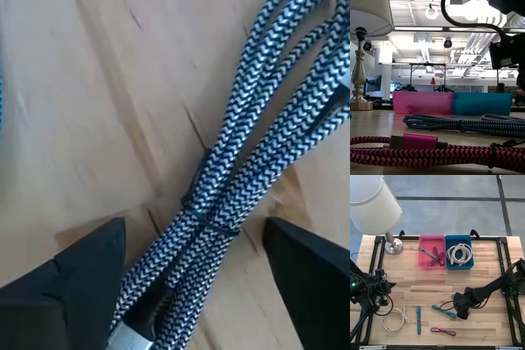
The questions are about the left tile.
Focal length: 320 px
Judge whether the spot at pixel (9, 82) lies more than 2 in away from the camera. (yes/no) Yes
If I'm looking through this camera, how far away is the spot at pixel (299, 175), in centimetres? 10.0 cm
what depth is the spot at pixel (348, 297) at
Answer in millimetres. 65 mm
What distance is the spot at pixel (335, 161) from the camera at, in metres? 0.099 m
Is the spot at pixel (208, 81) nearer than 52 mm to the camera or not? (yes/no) No
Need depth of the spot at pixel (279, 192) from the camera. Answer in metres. 0.101 m
